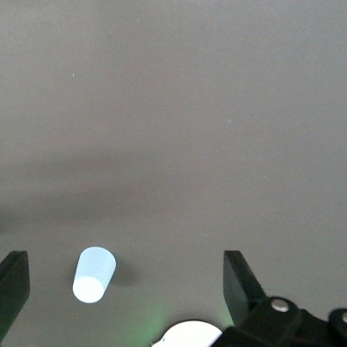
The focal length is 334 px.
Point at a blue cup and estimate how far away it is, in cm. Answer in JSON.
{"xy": [94, 274], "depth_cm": 60.2}
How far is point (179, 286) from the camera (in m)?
0.681
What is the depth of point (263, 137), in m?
0.577
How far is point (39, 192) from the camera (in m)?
0.642
